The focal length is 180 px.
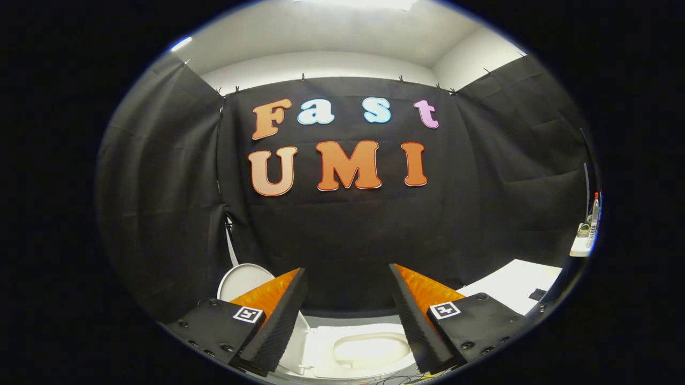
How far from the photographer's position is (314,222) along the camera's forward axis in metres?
1.127

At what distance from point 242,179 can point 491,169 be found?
1923 millimetres

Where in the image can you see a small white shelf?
(580, 246)

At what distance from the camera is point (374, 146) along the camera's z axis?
3.715 feet

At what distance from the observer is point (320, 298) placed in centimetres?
119.9

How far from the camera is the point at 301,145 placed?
3.628 feet

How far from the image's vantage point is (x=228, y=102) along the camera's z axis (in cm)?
98.6

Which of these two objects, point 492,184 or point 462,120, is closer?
point 492,184

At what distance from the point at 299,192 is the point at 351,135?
565 mm

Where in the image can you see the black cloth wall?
(160,203)

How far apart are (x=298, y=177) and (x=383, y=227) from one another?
0.679 meters

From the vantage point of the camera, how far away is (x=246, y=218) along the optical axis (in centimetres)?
115.7

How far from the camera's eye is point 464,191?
1156mm

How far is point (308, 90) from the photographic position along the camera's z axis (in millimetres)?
1161

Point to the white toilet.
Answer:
(326, 355)

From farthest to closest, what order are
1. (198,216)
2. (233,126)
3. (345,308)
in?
(345,308)
(233,126)
(198,216)

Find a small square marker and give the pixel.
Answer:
[249, 314]

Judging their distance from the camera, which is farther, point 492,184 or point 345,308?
point 345,308

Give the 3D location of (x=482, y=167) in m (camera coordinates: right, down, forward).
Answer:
(1.127, -0.308, 1.125)

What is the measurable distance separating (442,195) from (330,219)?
0.830m

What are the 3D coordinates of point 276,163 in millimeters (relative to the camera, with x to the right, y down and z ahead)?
(-479, -277, 1093)
